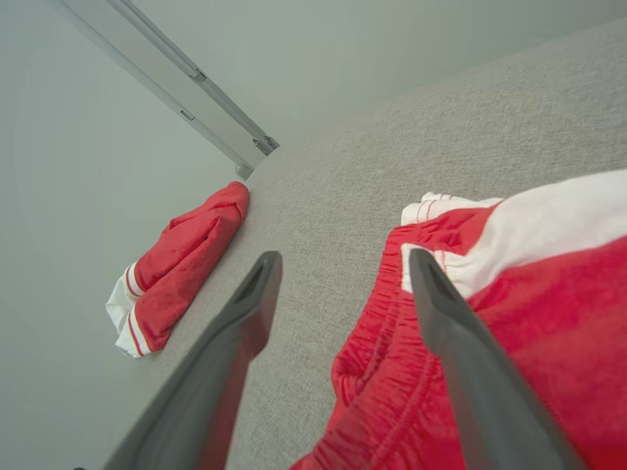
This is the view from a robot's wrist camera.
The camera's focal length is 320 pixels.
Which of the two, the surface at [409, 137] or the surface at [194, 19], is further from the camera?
The surface at [194, 19]
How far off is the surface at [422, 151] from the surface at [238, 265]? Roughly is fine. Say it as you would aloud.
Twenty-two centimetres
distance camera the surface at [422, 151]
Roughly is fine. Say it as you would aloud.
Twenty-five centimetres
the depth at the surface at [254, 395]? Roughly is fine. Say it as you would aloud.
Twenty-two centimetres
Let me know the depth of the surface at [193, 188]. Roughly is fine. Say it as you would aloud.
Ninety-one centimetres
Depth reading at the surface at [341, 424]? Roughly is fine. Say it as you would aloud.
Fifteen centimetres
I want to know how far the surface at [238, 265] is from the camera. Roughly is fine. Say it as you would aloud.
Thirty-five centimetres
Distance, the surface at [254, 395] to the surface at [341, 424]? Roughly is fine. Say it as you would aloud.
Nine centimetres
